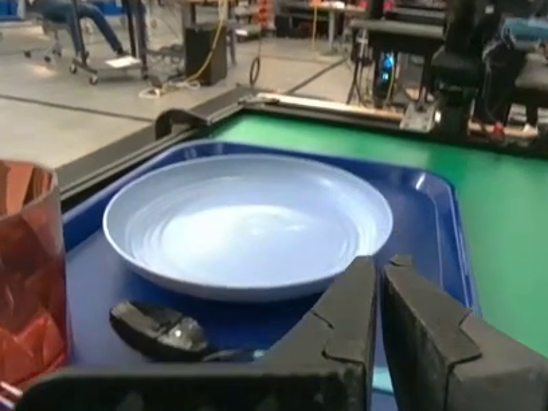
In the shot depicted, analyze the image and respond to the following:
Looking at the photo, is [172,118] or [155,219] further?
[172,118]

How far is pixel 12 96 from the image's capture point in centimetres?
312.7

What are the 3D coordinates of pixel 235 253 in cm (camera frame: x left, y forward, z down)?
(2.7, 33.6, 3.6)

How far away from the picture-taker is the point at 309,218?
37.0 cm

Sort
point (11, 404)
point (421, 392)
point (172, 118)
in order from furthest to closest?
point (172, 118) > point (11, 404) > point (421, 392)

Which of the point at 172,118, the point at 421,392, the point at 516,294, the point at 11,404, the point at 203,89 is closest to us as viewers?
the point at 421,392

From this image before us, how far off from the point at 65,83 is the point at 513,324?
11.934 ft

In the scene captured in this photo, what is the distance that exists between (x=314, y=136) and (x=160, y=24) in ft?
12.895

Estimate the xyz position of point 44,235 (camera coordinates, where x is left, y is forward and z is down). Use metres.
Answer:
(0.112, 0.234, 0.015)

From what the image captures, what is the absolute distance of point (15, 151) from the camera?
241.6 centimetres

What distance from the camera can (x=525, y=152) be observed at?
0.520 metres

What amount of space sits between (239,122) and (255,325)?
38.3 cm

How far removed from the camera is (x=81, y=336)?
0.275 meters

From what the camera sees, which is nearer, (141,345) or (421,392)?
(421,392)

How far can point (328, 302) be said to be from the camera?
0.252ft

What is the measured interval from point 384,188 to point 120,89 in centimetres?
318.6

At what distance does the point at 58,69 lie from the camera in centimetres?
365.9

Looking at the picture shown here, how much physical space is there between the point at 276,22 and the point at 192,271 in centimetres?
444.1

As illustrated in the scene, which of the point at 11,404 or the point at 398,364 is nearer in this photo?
the point at 398,364

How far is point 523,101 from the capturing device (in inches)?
25.61

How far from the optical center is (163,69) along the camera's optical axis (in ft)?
12.225

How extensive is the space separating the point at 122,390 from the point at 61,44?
454.8 centimetres

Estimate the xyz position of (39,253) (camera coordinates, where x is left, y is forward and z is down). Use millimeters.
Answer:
(114, 234, 24)
